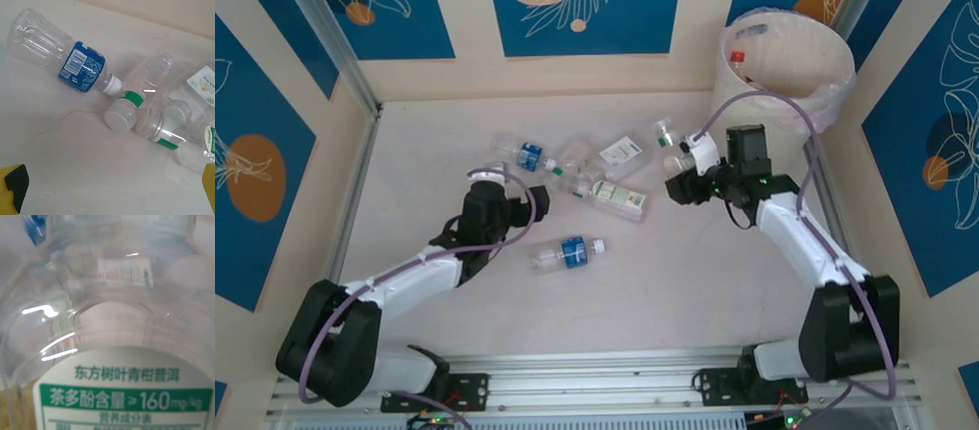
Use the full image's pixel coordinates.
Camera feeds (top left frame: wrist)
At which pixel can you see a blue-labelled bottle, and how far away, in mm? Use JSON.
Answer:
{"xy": [58, 53], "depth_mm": 218}

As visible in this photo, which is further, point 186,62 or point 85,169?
point 186,62

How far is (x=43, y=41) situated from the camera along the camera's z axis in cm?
21.2

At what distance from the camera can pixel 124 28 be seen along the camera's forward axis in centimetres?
40.0

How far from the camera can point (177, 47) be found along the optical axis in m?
0.432

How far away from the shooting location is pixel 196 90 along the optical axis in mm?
280

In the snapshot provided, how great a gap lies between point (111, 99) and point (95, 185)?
0.420ft

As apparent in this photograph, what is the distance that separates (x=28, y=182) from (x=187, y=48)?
18.39 inches

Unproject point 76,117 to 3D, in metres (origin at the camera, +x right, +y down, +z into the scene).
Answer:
(-0.043, 0.013, 0.244)

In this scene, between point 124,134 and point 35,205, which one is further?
point 124,134

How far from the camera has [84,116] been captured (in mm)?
249

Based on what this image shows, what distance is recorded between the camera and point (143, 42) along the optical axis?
0.393m

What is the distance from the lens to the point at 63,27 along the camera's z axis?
335 mm

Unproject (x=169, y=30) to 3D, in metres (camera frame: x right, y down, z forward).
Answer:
(0.164, -0.204, 0.461)

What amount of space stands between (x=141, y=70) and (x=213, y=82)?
14.9 centimetres

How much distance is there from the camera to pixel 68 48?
22.0cm

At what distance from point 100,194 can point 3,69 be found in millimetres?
210

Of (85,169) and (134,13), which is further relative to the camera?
(134,13)
